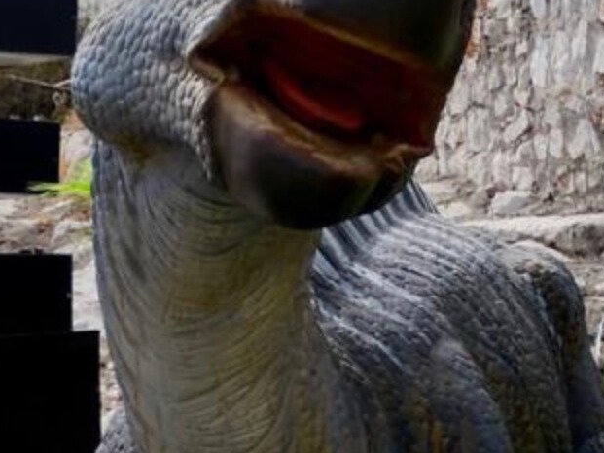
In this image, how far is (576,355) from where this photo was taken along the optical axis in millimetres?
3379

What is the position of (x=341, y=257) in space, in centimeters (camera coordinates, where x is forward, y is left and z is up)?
(281, -6, -5)

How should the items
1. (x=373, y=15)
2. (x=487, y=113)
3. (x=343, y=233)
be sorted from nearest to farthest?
(x=373, y=15) → (x=343, y=233) → (x=487, y=113)

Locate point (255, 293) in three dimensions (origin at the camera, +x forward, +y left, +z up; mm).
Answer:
(2029, 53, -75)

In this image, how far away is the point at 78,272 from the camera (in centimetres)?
865

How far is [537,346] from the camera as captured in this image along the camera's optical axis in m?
3.08

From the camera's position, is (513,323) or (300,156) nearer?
(300,156)

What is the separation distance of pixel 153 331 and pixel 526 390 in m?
1.01

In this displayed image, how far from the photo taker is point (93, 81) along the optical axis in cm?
195

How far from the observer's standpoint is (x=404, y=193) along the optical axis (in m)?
3.26

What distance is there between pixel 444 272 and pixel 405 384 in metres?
0.42

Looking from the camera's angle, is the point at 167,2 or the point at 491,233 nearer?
the point at 167,2

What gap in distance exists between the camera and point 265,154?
5.55 feet

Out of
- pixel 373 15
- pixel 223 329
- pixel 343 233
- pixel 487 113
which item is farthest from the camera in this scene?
pixel 487 113

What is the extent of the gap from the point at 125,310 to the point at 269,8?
1.75 feet

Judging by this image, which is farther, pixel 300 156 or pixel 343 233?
pixel 343 233

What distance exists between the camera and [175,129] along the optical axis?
1.83 m

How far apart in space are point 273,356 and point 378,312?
0.56 metres

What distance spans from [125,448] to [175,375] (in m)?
0.52

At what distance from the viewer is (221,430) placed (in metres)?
2.12

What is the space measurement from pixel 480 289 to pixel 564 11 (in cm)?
598

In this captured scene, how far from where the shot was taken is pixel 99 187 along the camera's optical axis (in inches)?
84.0

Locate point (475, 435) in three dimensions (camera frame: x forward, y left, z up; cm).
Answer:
(256, -24, -29)
